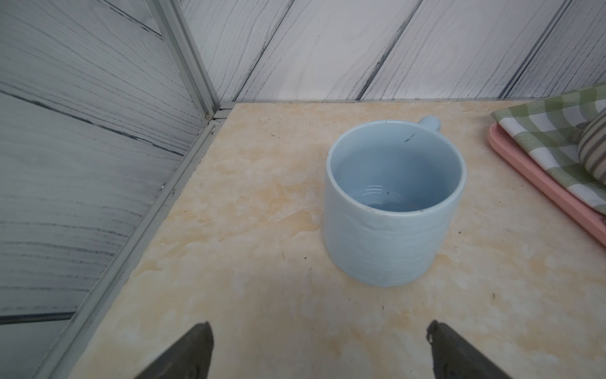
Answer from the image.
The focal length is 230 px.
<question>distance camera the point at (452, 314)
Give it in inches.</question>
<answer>approx. 6.4 in</answer>
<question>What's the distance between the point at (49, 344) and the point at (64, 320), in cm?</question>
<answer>approx. 2.0 cm</answer>
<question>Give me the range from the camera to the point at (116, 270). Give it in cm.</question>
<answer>approx. 25.9 cm</answer>
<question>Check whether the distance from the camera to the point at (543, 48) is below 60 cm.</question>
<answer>yes</answer>
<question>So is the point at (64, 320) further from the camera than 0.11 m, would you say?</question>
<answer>yes</answer>
